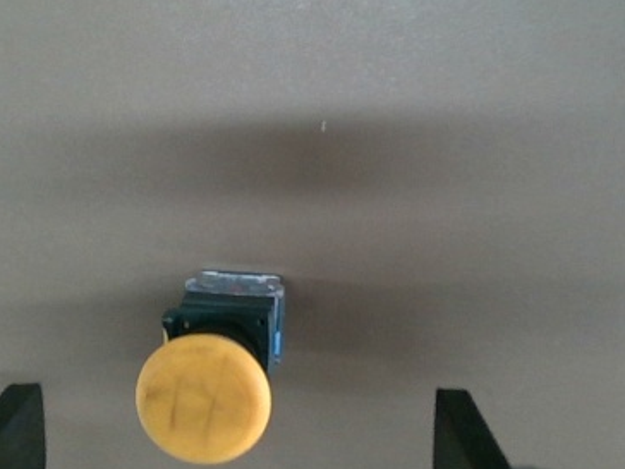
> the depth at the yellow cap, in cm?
about 19 cm
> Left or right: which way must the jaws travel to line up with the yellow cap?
left
